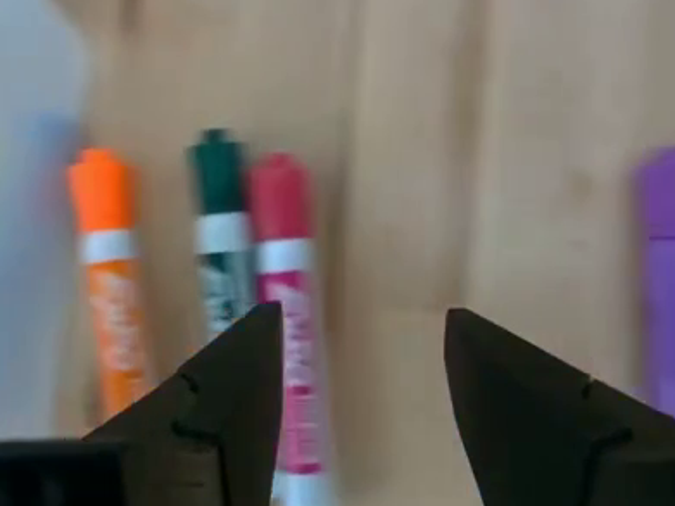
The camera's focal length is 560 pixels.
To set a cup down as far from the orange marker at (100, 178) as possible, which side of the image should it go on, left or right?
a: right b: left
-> a
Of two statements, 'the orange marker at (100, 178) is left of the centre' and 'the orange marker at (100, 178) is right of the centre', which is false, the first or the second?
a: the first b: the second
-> b
